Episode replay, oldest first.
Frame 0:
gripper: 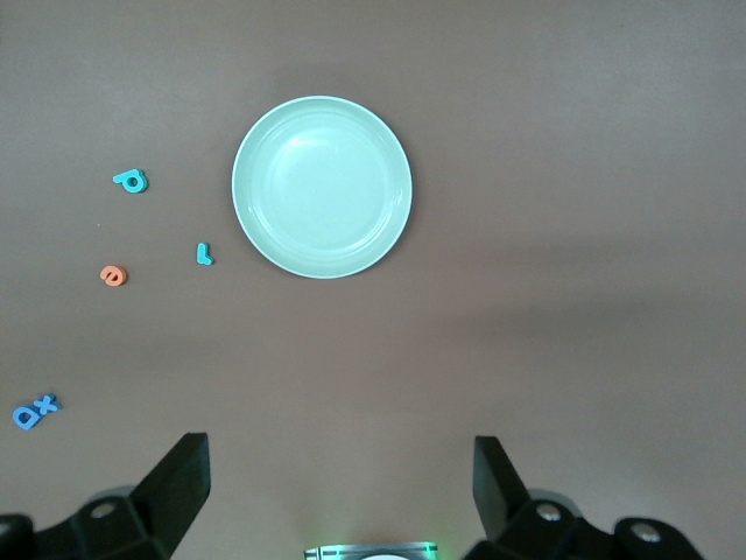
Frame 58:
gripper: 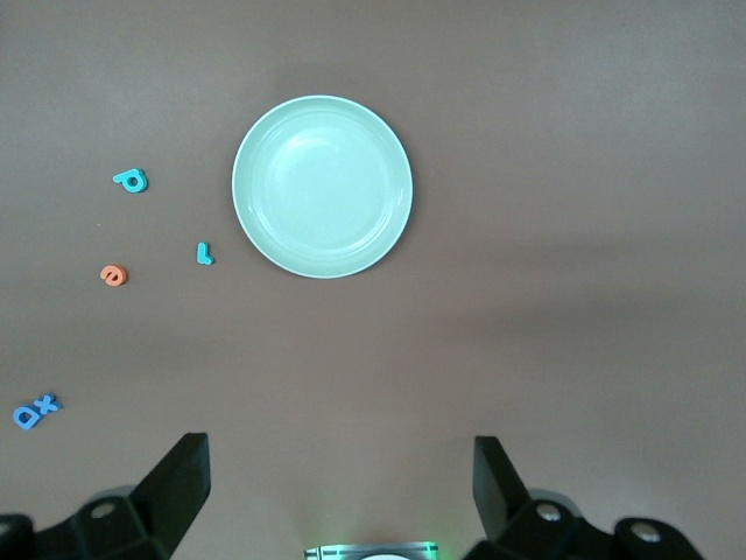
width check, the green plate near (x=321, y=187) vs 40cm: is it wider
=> No.
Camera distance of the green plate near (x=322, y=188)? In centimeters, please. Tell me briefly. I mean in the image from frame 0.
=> That's 51.9cm.
